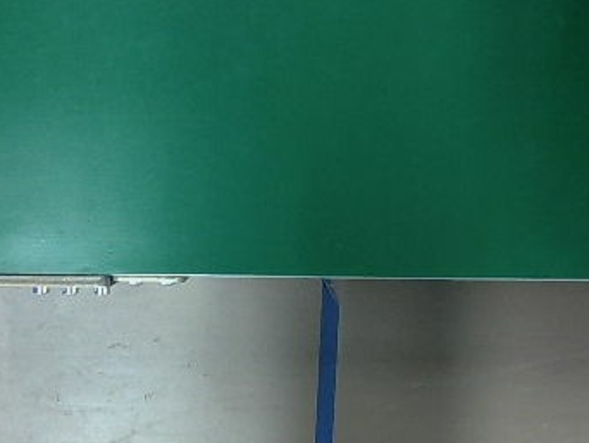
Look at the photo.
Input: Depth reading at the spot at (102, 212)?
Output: 367 mm.
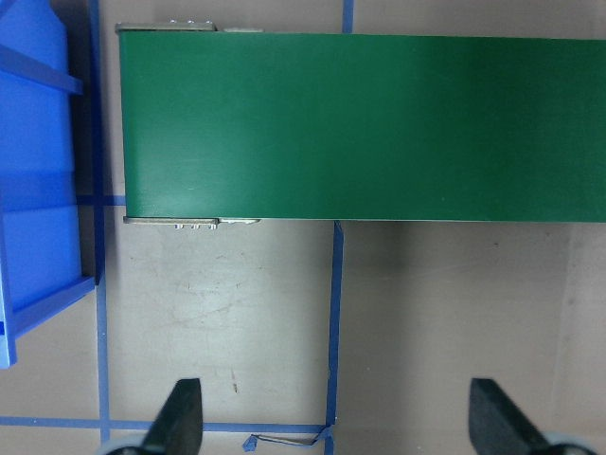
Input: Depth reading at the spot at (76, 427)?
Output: 468 mm.
